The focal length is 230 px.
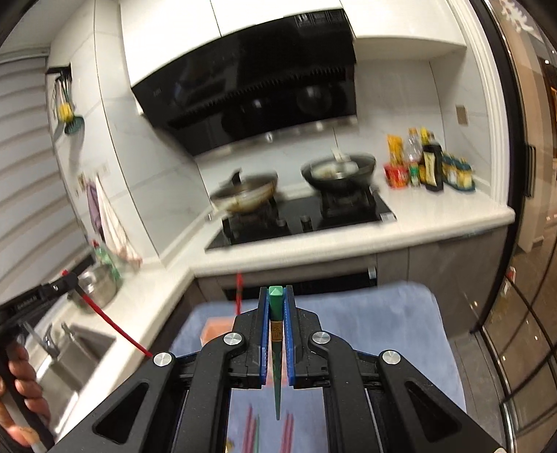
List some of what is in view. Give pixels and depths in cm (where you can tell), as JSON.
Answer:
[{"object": "white kitchen counter", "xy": [439, 227], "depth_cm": 60.6}, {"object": "green tapered chopstick", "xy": [276, 358]}]

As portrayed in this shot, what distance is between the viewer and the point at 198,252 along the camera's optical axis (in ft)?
2.99

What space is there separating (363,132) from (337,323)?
96.0 cm

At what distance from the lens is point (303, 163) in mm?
1168

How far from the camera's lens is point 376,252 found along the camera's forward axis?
69.1 cm

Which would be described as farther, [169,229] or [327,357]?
[169,229]

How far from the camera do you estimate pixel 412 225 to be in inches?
26.22

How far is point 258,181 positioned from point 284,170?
0.969 feet

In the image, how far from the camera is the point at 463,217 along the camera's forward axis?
60.5cm

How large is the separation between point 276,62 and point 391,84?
657 mm

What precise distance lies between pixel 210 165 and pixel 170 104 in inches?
19.46

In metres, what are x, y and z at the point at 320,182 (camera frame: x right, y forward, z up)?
(0.161, 0.846, 0.169)

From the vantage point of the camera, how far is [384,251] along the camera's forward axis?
685 millimetres

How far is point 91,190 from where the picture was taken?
2.349 feet

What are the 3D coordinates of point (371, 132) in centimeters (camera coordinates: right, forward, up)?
(48.2, 103.7, 49.4)

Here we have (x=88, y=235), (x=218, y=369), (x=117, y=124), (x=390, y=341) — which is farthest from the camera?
(x=88, y=235)

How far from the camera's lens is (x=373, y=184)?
1.11m

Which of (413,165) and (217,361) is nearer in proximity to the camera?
(217,361)
